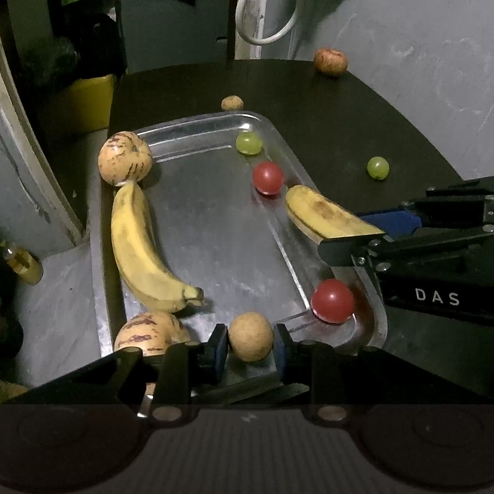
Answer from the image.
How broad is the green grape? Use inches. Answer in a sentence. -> It's about 1.1 inches across.
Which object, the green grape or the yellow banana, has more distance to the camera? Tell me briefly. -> The green grape, I'd say.
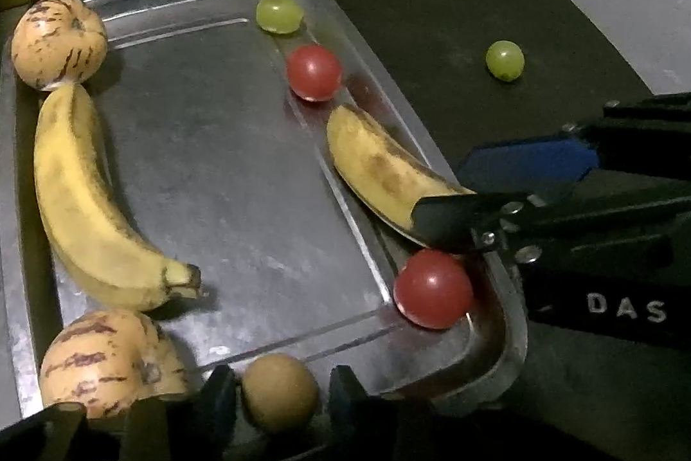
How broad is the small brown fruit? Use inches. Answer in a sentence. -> It's about 1.0 inches across.
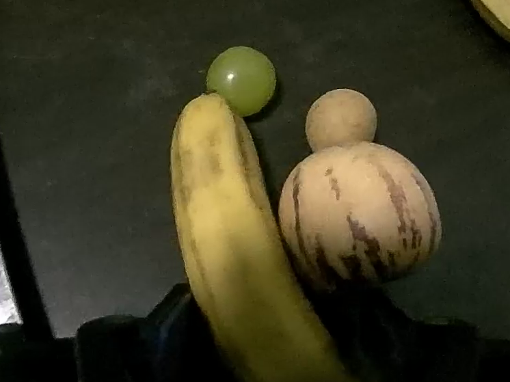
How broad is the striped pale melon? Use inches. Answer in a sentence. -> It's about 1.8 inches across.
